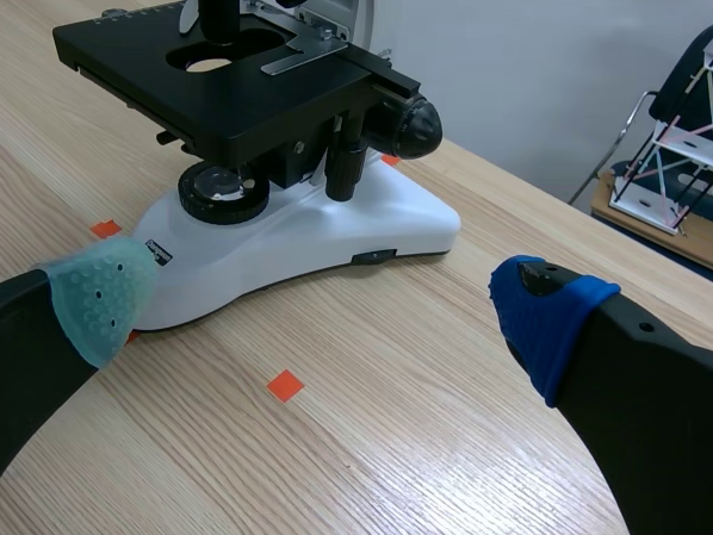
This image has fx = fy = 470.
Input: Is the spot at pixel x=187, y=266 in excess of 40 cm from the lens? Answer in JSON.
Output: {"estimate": false}
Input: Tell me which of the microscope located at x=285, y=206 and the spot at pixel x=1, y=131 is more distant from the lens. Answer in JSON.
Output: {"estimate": "spot at pixel x=1, y=131"}
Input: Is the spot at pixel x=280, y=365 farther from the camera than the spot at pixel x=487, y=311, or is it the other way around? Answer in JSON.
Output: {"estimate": "spot at pixel x=487, y=311"}
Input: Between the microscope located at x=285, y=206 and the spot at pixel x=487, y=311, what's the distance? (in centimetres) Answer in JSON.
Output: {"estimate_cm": 19.8}
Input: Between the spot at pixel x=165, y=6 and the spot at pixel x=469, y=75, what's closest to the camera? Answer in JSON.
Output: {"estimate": "spot at pixel x=165, y=6"}
